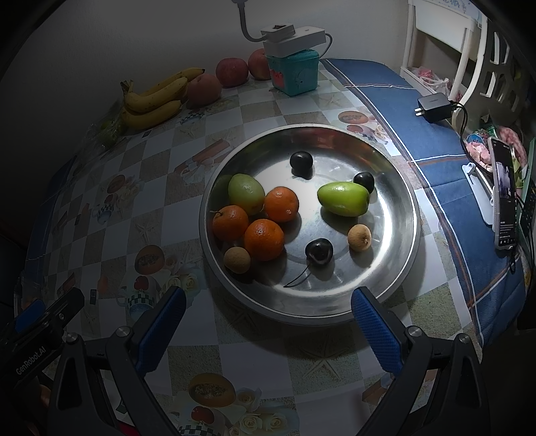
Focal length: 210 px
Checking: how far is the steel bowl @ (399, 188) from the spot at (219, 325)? 0.247 metres
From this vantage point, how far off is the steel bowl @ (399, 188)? 0.196 metres
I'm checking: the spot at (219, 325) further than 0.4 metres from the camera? no
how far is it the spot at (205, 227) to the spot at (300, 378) 0.178 metres
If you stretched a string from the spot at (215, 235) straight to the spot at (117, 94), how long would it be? 0.565 metres
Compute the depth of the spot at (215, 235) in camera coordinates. 0.205 metres
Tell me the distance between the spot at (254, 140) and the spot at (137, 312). 0.268 metres
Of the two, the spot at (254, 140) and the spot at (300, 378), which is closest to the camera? the spot at (300, 378)
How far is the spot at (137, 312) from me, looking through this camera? 0.209 metres
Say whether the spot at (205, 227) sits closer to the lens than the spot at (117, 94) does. yes
